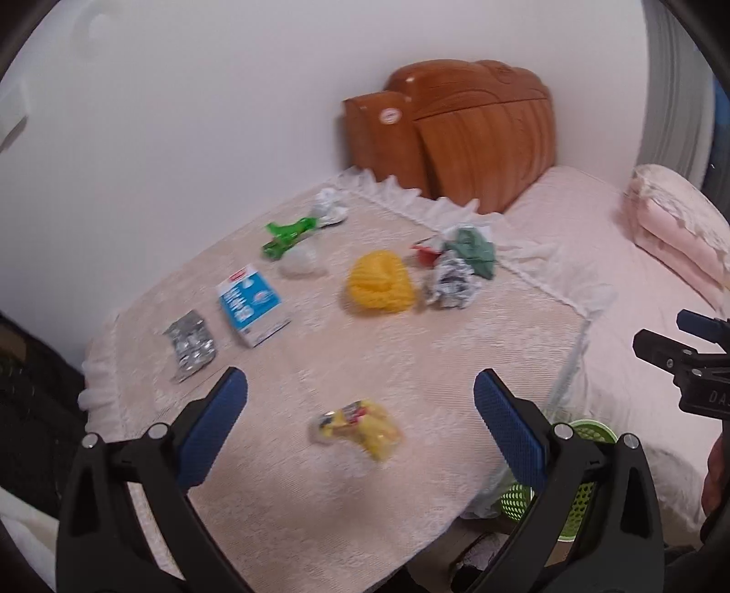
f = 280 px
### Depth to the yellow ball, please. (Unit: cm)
Around 30.8 centimetres.

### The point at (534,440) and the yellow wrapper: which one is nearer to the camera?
The point at (534,440) is closest.

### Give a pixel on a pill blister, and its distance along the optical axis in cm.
(189,342), 34.1 centimetres

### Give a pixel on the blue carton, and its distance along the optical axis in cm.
(250,303), 32.8 centimetres

